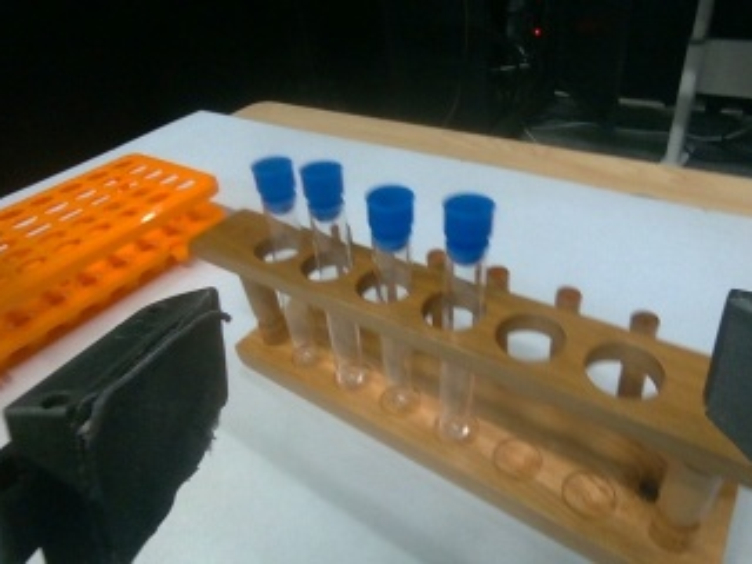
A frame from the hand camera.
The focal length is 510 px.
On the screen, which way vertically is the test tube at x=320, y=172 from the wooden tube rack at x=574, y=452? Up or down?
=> up
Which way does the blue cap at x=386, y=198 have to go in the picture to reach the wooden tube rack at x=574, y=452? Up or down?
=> down
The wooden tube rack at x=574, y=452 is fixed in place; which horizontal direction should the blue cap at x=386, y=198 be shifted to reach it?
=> right
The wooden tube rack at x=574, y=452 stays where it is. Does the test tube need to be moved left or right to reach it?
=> right
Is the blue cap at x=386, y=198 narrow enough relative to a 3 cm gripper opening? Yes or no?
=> yes
